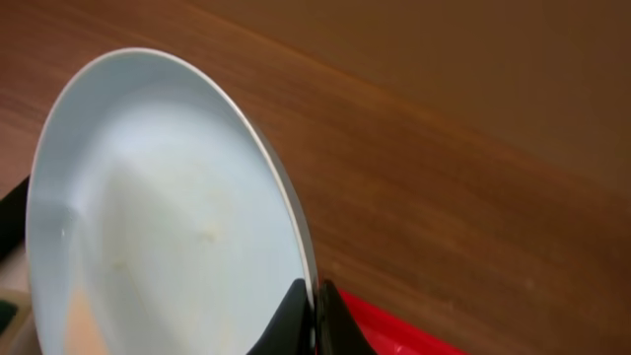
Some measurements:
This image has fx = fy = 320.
Prompt: How far from the camera would you say the spot at pixel 431,192 is?
Response: 36.1 centimeters

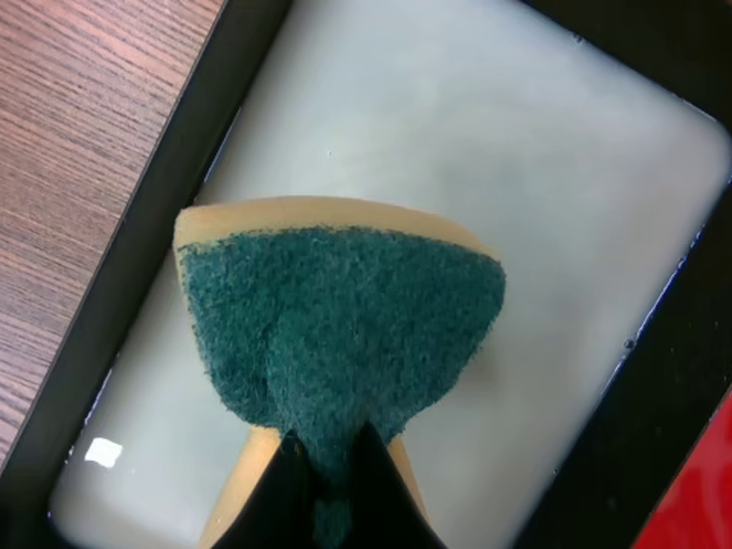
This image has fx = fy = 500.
Prompt: How far from the camera would you say the spot at pixel 546,488 is?
Response: 20.0 centimeters

